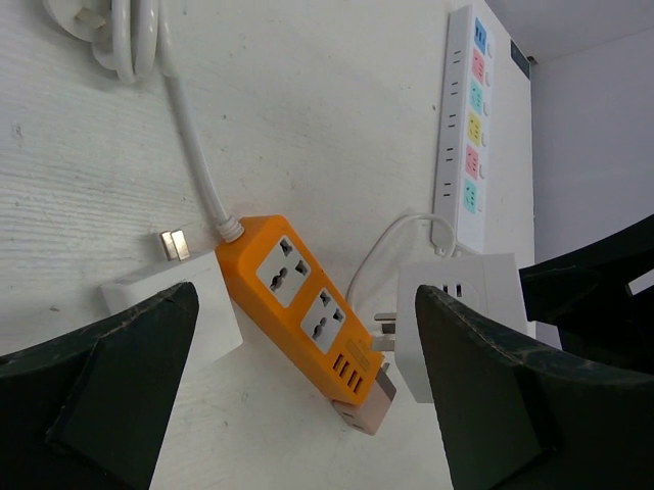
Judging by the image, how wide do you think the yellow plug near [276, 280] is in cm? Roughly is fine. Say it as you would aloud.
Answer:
six centimetres
